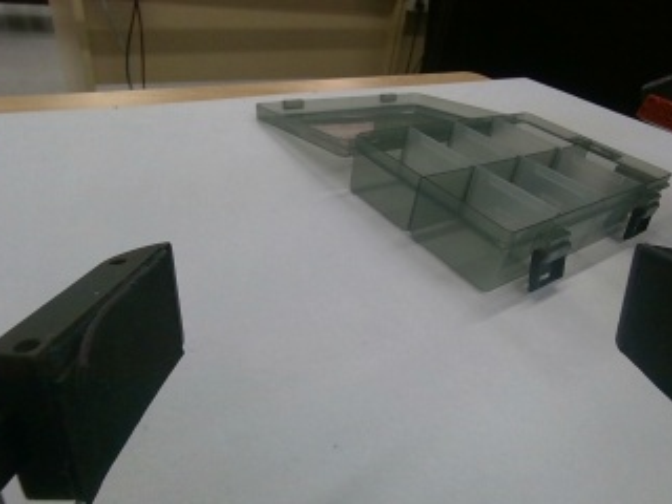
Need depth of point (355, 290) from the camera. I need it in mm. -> About 234 mm
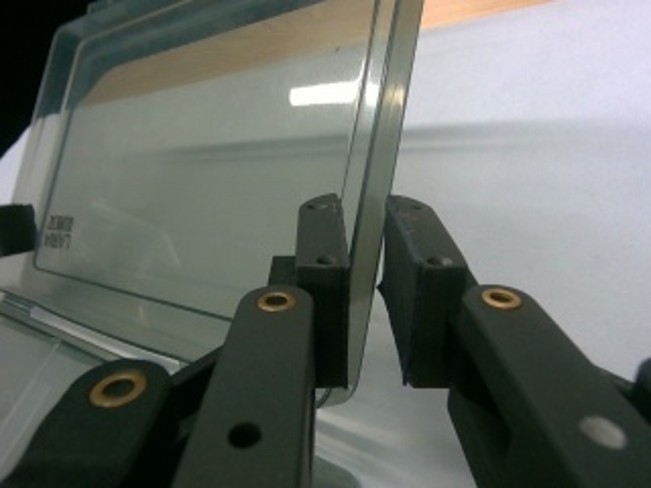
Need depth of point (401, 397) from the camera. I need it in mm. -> About 124 mm
